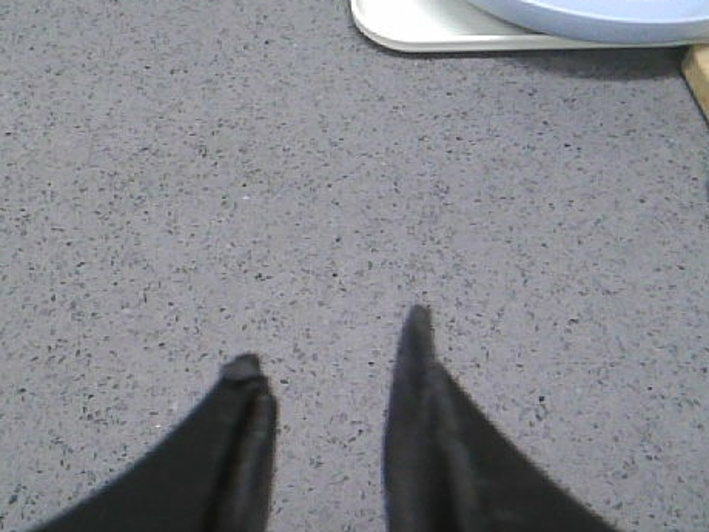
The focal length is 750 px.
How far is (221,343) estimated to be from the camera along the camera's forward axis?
312 millimetres

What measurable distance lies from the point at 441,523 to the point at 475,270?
255mm

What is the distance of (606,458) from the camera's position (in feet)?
0.960

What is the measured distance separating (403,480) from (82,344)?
0.229 metres

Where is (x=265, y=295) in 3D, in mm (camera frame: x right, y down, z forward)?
(-38, 13, 327)

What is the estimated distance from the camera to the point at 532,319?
1.071 feet

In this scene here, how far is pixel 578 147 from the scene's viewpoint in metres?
0.388

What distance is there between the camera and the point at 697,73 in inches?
15.98

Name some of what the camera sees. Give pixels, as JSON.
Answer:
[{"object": "plate", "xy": [591, 8]}]

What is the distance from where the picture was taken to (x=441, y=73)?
0.417 m

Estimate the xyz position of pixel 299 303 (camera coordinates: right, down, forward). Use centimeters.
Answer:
(-2.4, 1.6, 32.5)

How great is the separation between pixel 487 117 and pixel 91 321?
8.76 inches

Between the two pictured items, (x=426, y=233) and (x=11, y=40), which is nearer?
(x=426, y=233)

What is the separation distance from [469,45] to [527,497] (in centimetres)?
36.7

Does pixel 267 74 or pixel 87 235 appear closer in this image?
pixel 87 235

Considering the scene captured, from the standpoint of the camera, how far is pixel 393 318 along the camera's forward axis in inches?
12.73

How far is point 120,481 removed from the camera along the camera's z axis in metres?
0.082

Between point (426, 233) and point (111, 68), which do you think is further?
point (111, 68)
